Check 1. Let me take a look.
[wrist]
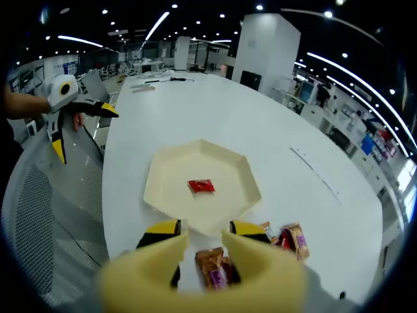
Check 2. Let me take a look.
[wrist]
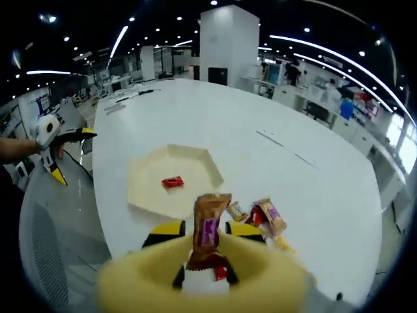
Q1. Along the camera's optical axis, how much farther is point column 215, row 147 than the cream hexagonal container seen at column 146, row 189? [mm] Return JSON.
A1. {"result_mm": 130}

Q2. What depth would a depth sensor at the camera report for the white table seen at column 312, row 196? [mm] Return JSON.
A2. {"result_mm": 269}

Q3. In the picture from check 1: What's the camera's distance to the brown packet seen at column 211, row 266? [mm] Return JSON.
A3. {"result_mm": 141}

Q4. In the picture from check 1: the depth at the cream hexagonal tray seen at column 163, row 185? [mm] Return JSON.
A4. {"result_mm": 244}

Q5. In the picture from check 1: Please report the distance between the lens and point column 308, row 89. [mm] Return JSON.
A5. {"result_mm": 1544}

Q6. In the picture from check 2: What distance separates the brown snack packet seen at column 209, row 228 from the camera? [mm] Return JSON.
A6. {"result_mm": 112}

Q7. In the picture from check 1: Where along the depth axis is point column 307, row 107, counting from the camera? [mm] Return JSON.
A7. {"result_mm": 1653}

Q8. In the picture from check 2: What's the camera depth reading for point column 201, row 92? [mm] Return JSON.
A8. {"result_mm": 961}

